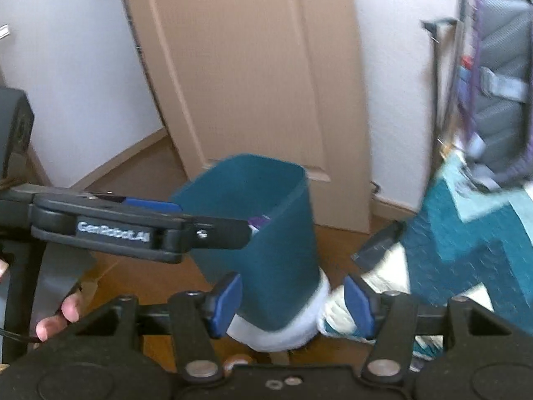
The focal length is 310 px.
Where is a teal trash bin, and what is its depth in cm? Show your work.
Pixel: (267, 192)
Edge pixels: (229, 158), (292, 347)
Size in the image = √((292 − 229)² + (347 − 158)²) = 199 px
Actual size ≈ 43.8 cm
Distance from the camera = focal length × actual size / size in the image = 310 × 43.8 / 199 = 68.2 cm
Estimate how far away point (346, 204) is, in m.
1.015
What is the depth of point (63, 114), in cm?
167.5
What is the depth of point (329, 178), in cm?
97.8
